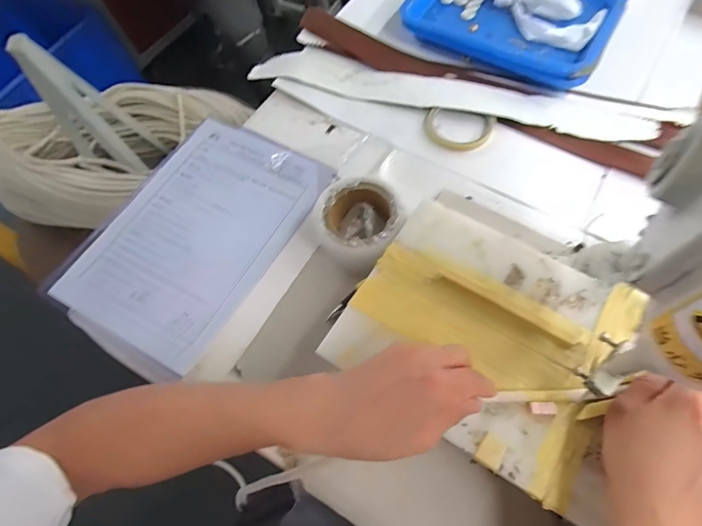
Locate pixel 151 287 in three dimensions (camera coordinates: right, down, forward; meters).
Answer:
(-0.226, 0.029, 0.479)

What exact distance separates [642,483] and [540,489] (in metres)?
0.073

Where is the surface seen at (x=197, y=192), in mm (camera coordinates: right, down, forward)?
(-195, -90, 535)

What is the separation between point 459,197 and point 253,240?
0.257 m

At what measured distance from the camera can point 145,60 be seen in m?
1.488

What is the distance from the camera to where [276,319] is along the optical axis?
0.448 m

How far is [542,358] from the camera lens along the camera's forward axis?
33.8cm

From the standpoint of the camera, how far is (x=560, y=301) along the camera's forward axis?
1.174 feet

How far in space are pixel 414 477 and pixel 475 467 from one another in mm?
58

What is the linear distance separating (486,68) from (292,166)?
1.014ft

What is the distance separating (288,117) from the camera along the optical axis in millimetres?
569

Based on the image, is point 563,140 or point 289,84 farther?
point 289,84

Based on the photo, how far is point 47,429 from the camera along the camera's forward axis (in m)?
0.327

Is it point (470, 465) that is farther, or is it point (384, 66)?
point (384, 66)

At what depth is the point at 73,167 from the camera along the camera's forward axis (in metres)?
0.791

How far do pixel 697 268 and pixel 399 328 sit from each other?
237 millimetres

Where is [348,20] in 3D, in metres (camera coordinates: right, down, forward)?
(0.000, -0.363, 0.605)

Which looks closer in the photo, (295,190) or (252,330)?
(252,330)

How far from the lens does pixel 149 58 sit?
149.8 cm

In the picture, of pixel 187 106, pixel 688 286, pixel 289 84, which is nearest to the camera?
pixel 688 286

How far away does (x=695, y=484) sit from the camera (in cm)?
23.5

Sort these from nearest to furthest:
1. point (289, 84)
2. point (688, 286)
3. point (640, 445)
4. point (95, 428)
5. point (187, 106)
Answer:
point (688, 286), point (640, 445), point (95, 428), point (289, 84), point (187, 106)

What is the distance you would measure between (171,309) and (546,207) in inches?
17.75
